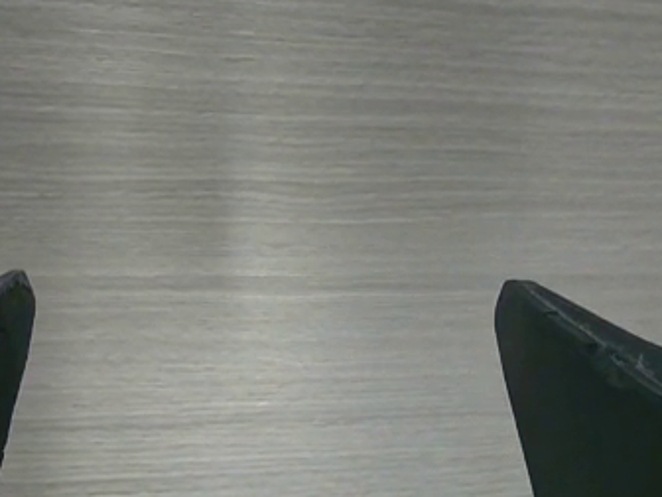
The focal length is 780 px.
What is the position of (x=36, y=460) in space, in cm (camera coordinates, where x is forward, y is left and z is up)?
(35.2, 13.5, -9.7)

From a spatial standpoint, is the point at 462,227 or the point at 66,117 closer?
the point at 66,117

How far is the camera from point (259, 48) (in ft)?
1.203

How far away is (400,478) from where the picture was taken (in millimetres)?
395

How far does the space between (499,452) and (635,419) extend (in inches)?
12.71

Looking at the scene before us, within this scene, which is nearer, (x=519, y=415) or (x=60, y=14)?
(x=519, y=415)

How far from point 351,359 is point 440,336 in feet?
0.155

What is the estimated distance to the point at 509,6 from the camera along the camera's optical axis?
396 mm

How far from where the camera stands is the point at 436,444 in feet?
1.307

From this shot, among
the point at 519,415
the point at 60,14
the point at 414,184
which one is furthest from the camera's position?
the point at 414,184

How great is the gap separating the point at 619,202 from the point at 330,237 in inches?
6.25

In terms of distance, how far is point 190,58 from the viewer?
14.14 inches

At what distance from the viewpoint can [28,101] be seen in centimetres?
34.3

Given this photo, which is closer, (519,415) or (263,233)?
(519,415)

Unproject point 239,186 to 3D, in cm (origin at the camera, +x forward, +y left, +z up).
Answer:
(36.8, 4.4, 3.0)

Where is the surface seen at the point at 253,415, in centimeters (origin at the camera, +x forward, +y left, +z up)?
(37.5, 3.8, -7.9)

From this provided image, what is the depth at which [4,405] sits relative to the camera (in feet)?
0.436

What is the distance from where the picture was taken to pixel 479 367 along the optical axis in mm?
402

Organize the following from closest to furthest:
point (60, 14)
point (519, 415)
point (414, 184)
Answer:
point (519, 415) < point (60, 14) < point (414, 184)

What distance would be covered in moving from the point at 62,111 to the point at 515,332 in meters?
0.269

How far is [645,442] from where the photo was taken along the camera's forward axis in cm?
9.6

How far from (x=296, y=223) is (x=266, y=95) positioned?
6.3 cm

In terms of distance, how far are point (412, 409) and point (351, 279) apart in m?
0.073
